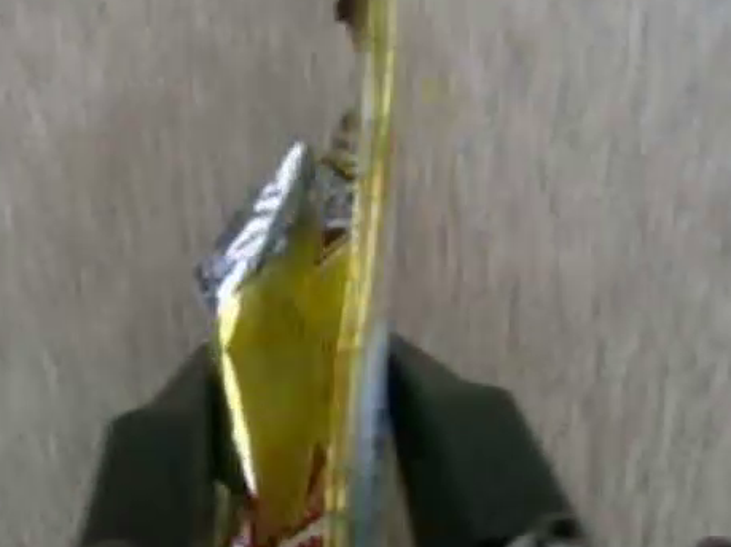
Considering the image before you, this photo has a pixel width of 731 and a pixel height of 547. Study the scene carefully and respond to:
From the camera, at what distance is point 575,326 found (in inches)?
6.18

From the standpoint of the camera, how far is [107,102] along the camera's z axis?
152 mm

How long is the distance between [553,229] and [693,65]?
0.149ft

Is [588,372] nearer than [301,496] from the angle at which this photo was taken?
No

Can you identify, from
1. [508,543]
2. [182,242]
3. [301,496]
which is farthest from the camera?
[182,242]

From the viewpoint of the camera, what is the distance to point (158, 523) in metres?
0.09

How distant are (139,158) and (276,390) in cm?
5.2

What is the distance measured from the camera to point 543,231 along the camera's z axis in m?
0.16

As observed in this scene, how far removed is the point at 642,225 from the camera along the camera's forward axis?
0.544 feet

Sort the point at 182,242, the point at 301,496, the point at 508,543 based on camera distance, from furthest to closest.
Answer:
1. the point at 182,242
2. the point at 301,496
3. the point at 508,543

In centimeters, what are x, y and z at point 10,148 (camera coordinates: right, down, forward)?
(-6.9, -1.8, 14.5)

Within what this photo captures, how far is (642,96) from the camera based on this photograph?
17.5 centimetres

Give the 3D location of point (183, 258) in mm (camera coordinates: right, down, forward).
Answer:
(-35, -2, 147)

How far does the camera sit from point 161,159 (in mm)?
151

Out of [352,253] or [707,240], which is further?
[707,240]

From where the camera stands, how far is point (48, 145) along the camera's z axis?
14.7 cm

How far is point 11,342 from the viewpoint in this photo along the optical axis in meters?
0.14

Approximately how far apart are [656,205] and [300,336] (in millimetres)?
83

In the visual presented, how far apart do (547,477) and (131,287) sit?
8.0 cm

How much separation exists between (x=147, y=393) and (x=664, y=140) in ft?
0.37

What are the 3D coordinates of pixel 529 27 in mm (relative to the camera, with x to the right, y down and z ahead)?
(34, -39, 176)

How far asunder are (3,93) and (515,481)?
0.11m

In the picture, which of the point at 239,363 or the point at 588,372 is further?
the point at 588,372
